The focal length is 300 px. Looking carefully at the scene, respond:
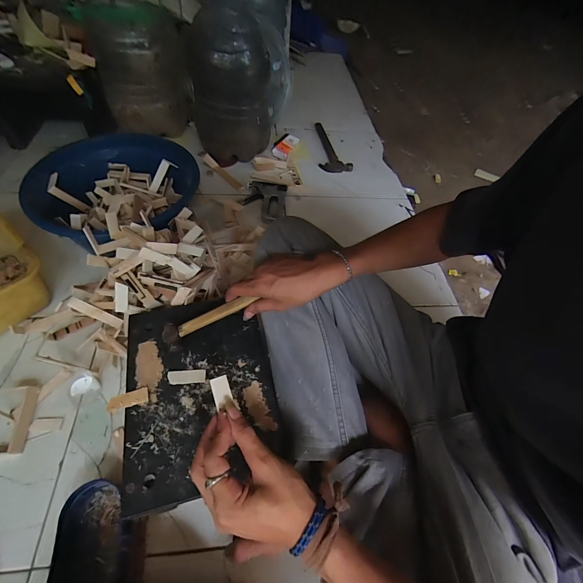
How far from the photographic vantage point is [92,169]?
0.74 metres

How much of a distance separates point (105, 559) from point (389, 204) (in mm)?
987

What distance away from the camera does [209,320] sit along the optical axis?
0.46m

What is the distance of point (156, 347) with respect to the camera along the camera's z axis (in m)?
0.46

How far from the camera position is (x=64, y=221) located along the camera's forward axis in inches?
26.07

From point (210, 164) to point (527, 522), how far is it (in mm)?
1000

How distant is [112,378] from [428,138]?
1.78 metres

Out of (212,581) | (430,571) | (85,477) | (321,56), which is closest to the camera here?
(430,571)

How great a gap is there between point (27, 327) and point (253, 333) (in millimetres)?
461

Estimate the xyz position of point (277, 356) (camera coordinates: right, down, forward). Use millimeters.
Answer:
(-24, 106, 491)

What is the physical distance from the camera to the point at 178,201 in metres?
0.81

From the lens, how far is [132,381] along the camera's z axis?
1.425ft

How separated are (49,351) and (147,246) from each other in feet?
1.01

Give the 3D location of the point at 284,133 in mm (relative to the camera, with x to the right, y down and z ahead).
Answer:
(-23, -556, 1061)

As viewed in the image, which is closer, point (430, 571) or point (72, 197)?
point (430, 571)

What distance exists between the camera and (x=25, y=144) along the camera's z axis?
877mm

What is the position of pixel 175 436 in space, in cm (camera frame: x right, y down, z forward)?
(-15.3, 19.1, 39.8)

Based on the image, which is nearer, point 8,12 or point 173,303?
point 173,303

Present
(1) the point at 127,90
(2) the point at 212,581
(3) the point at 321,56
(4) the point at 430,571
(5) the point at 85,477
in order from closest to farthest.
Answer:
(4) the point at 430,571 → (2) the point at 212,581 → (5) the point at 85,477 → (1) the point at 127,90 → (3) the point at 321,56

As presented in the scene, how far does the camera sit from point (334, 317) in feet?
1.64

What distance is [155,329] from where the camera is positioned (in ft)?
1.57

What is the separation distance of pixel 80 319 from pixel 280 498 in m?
0.56

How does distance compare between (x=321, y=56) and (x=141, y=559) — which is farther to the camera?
(x=321, y=56)
